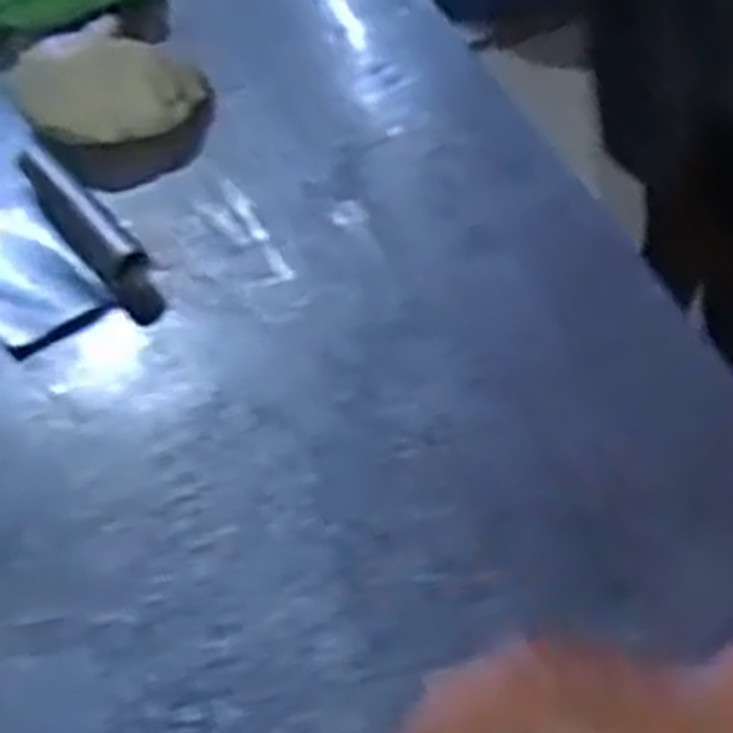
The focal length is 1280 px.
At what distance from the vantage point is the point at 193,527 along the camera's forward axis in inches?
23.63

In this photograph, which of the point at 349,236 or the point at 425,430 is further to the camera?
the point at 349,236

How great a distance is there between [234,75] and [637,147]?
465mm

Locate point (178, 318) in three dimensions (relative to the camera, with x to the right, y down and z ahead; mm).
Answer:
(-101, -26, 692)

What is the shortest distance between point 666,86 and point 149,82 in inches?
19.68

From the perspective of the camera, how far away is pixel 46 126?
79.8 cm

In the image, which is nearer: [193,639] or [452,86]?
[193,639]

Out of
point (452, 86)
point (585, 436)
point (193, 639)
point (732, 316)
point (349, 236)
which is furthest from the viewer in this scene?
point (732, 316)

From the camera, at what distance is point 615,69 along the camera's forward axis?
1.06m

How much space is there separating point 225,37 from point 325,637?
1.533ft

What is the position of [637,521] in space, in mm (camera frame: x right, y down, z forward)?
(123, 70, 577)

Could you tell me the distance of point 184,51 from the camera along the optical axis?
84.2 centimetres

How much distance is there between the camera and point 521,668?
47.4 cm

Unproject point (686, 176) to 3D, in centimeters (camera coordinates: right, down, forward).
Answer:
(30.8, -18.2, 122.9)

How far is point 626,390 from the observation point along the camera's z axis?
24.96 inches

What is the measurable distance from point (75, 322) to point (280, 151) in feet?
0.58

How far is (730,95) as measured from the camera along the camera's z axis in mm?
1148

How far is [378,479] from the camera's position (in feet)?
2.01

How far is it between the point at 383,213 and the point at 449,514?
224 millimetres

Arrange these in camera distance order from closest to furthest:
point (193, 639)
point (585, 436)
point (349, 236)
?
point (193, 639) < point (585, 436) < point (349, 236)

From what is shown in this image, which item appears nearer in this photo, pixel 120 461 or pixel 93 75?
pixel 120 461

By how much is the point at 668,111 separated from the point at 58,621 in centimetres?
77.3

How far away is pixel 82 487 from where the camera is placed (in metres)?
0.62
